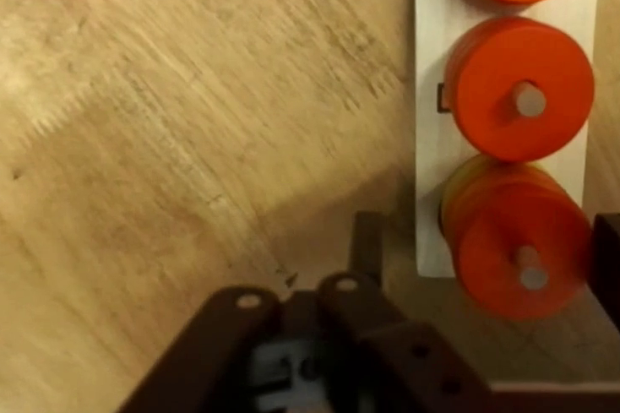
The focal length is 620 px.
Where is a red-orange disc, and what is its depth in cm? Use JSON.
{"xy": [511, 210], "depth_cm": 15.6}
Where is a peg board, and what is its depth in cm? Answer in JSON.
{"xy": [447, 13], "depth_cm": 18.0}
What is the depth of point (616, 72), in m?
0.196
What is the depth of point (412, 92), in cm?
19.9
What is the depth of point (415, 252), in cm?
21.4
